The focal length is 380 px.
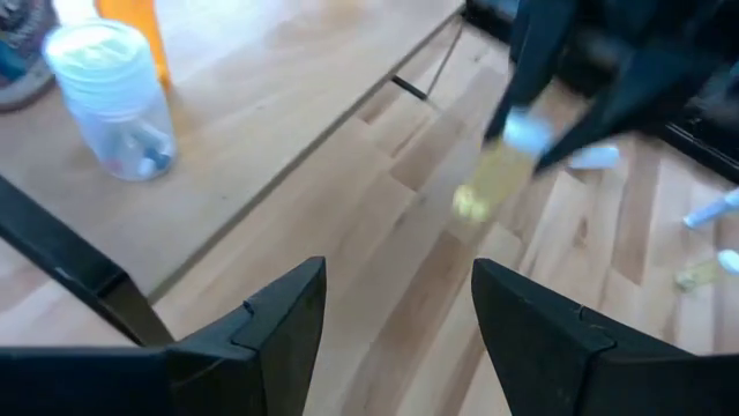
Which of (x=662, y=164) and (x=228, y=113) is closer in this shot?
(x=228, y=113)

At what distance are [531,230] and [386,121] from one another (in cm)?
21.1

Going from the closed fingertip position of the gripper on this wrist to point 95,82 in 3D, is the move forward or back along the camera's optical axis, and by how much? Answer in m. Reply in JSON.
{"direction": "forward", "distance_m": 0.018}

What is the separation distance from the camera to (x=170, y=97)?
8.06 inches

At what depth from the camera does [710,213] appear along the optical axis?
0.47 meters

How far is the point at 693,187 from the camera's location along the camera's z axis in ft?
1.79

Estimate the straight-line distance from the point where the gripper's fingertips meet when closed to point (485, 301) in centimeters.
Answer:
2.3

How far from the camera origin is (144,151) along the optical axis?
0.16m

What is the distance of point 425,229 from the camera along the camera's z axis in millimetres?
387

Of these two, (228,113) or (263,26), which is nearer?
(228,113)

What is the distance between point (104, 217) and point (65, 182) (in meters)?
0.03

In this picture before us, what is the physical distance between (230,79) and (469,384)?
29.8 cm

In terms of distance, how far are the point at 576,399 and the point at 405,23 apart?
0.997ft

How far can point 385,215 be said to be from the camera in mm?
383

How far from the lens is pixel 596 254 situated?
43.0 cm

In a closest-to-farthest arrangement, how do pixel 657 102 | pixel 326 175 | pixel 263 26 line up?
pixel 657 102 < pixel 263 26 < pixel 326 175

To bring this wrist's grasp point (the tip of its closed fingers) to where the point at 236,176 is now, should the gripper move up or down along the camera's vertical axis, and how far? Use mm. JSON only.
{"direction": "up", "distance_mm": 37}

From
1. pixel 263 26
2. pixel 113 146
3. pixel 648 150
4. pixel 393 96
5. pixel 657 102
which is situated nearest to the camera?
pixel 113 146

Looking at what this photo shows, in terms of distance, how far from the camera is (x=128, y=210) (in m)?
0.17

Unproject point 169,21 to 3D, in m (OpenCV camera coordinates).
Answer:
(-0.129, -0.120, 0.235)

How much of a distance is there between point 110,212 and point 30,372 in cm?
15.6

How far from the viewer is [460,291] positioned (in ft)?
1.18

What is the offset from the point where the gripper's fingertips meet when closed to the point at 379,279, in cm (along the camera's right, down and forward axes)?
(-0.3, 4.4, 23.7)

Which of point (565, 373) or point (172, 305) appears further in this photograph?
point (172, 305)

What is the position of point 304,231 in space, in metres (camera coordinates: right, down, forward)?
(-0.063, 0.019, 0.351)

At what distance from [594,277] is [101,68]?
45.9cm

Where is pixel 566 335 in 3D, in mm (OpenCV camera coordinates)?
(34, 22, 65)
